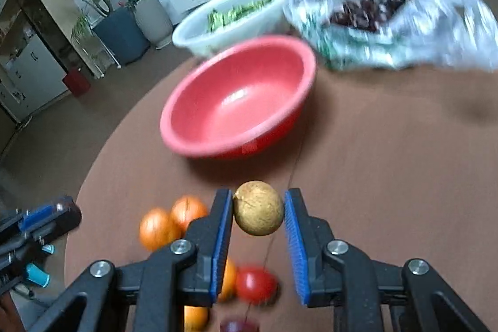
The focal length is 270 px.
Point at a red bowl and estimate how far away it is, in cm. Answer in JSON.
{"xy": [240, 101], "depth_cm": 37.0}
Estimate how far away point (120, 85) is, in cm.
218.6
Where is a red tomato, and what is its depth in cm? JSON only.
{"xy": [257, 286], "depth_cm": 16.8}
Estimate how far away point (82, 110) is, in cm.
230.8
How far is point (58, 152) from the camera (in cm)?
195.0
